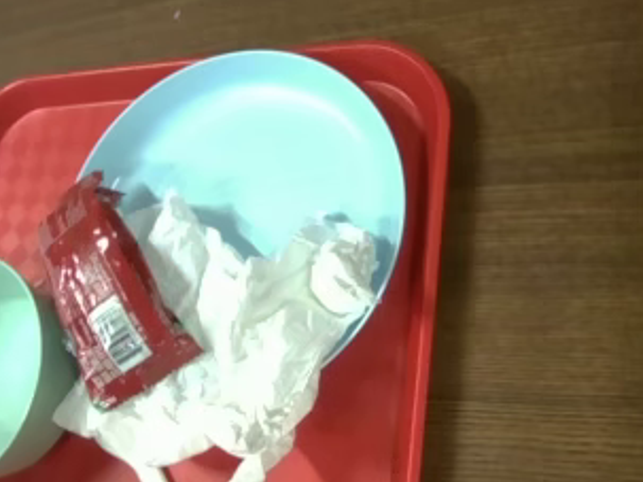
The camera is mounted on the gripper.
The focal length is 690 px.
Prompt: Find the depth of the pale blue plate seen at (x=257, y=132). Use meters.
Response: Somewhere near 0.358 m.

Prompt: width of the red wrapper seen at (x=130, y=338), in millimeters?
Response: It's about 47 mm across.

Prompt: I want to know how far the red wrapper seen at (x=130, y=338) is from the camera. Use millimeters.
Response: 311 mm, roughly.

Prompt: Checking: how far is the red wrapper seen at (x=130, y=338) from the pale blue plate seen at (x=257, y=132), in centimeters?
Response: I get 12.7 cm.

